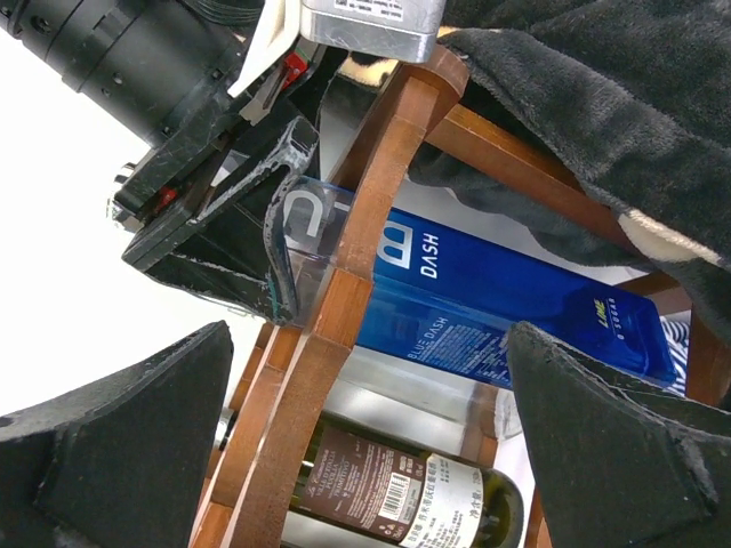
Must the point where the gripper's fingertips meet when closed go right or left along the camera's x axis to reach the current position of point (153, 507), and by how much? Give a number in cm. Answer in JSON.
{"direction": "left", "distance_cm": 4.2}

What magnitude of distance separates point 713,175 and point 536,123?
7.3 cm

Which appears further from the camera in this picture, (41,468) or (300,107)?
(300,107)

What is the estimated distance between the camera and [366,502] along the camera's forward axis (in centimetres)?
32.8

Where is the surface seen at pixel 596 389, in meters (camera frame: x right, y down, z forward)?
(0.043, 0.021, 0.089)

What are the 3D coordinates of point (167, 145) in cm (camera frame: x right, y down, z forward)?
(-7.1, -4.6, 17.8)

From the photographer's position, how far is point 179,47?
17.2cm

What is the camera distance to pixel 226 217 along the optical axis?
19.4 centimetres

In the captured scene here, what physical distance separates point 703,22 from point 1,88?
481mm

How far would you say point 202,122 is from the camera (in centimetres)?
17.0

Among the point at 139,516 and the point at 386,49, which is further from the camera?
the point at 386,49

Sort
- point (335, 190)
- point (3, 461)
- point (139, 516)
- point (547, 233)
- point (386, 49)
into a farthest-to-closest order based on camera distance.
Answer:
1. point (547, 233)
2. point (335, 190)
3. point (386, 49)
4. point (139, 516)
5. point (3, 461)

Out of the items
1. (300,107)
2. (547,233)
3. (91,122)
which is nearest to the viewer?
(300,107)

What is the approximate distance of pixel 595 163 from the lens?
213mm

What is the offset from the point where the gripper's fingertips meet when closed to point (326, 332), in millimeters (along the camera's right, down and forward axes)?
(-14, 2, 17)

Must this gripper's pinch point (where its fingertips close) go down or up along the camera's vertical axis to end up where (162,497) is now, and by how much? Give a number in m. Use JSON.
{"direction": "down", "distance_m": 0.028}

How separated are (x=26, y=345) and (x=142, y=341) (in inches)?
3.03

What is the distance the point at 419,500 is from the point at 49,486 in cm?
30.8

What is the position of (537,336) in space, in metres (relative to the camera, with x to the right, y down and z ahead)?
(0.044, 0.016, 0.125)

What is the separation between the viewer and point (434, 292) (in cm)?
24.4

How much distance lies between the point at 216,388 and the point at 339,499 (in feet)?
0.752

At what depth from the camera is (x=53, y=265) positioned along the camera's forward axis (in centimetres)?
38.0

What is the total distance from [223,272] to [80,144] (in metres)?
0.281

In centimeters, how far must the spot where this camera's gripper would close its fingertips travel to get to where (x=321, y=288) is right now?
3.7

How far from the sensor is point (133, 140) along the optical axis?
1.395ft

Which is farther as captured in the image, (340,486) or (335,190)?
(340,486)

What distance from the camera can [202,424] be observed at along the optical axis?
0.122 metres
